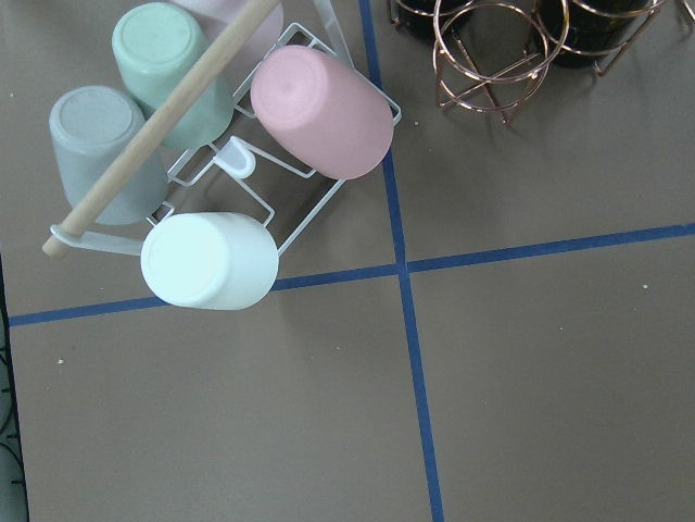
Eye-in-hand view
[request] How far into the scene is pixel (438,448), counting from the camera? I need it in inches.
[reply] 17.4 inches
[request] Find the distance between pixel (152,298) and the camera. I need it in inches.
[reply] 19.1 inches
[request] depth from camera for pixel (571,78)
I need it in inches.
[reply] 17.1 inches
[request] i need the depth for pixel (276,399)
I need it in inches.
[reply] 18.3 inches
[request] How distant is pixel (152,298) from pixel (125,36)? I need it in inches.
[reply] 9.6 inches
